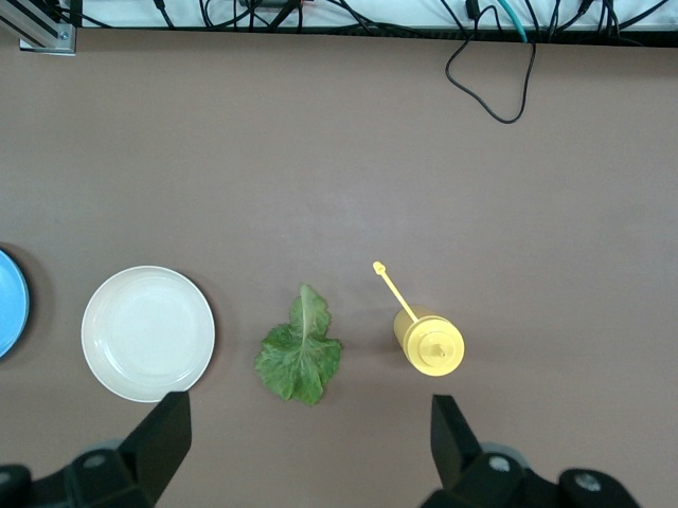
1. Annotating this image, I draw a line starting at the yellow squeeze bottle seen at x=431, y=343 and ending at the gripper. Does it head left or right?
Left
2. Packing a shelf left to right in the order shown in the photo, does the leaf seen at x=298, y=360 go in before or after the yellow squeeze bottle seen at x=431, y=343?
Before
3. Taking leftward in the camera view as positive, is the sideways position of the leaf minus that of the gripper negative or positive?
Positive
